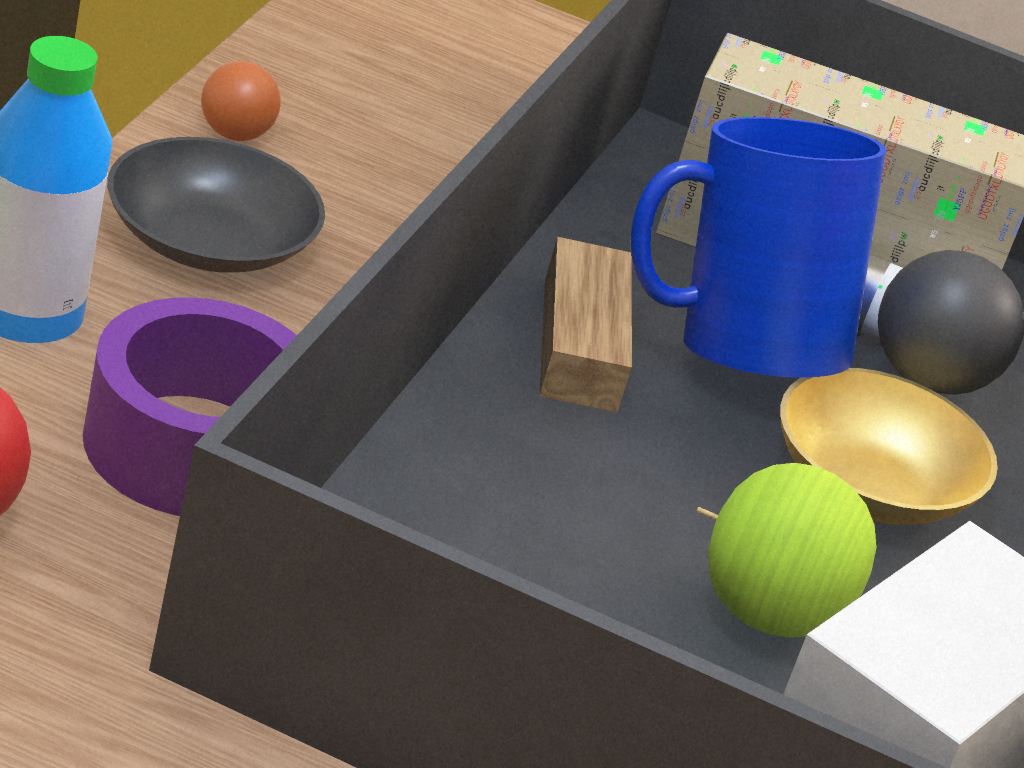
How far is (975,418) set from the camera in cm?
136.9

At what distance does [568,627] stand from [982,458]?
1.226 ft

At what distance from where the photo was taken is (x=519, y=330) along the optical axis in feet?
4.390

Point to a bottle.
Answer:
(50, 192)

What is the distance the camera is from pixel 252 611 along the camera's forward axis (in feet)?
3.429

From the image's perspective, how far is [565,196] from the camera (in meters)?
1.453

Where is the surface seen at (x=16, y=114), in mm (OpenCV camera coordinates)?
(-223, -122, 1185)

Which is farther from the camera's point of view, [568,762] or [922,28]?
[922,28]

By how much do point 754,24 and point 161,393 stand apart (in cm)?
45.6

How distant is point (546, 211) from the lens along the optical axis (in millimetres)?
1422

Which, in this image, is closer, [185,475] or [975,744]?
[975,744]

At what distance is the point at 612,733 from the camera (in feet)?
3.300

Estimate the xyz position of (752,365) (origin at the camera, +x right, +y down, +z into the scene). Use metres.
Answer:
(0.119, -0.009, 1.295)

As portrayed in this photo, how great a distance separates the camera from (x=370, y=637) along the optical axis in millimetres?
1028

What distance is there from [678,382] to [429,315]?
0.480ft

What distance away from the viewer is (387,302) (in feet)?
3.857

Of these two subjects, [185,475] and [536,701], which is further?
[185,475]

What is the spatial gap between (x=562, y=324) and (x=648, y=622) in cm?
18.8
